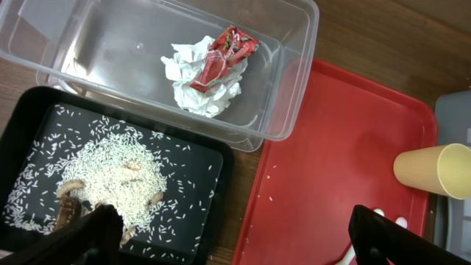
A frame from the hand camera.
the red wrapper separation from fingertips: 11.9 inches
